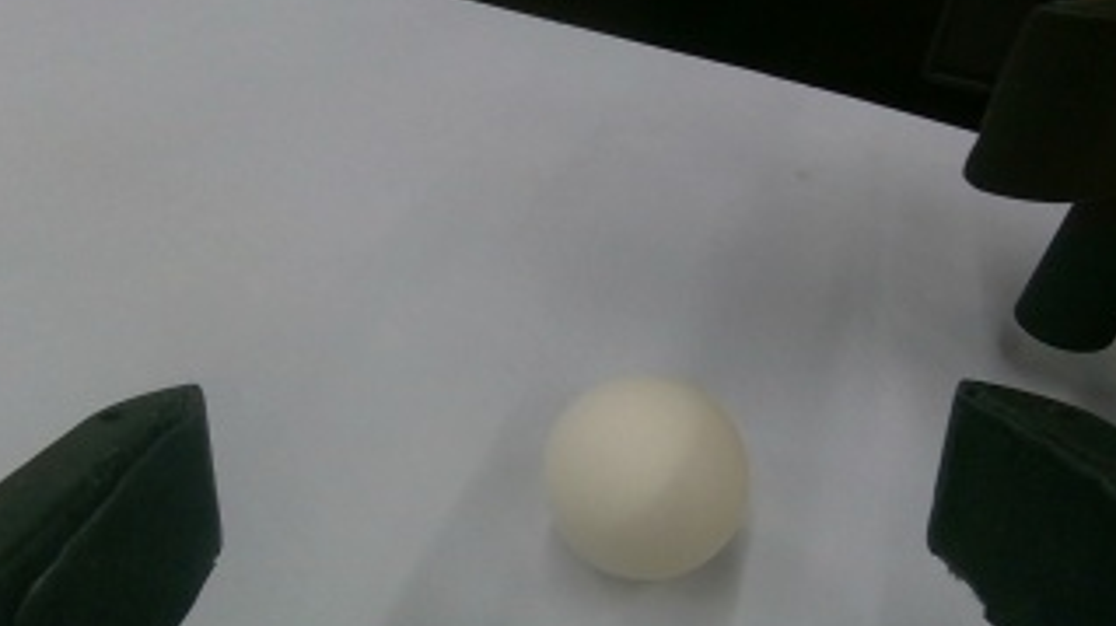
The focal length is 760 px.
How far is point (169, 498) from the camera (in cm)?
7.6
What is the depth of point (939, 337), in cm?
23.0
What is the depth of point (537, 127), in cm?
29.9
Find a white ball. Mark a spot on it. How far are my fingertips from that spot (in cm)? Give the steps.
Where the fingertips would meet: pixel (562, 414), depth ≈ 11.4 cm
White ball: pixel (641, 459), depth ≈ 13.7 cm
Ahead = object depth − fingertip depth = 13.7 − 11.4 = 2.3 cm
Right of the fingertips ≈ 1.6 cm
Down from the fingertips ≈ 1.0 cm
Distance = √(ahead² + right² + down²) = √(2.3² + 1.6² + 1.0²) = 3.0 cm
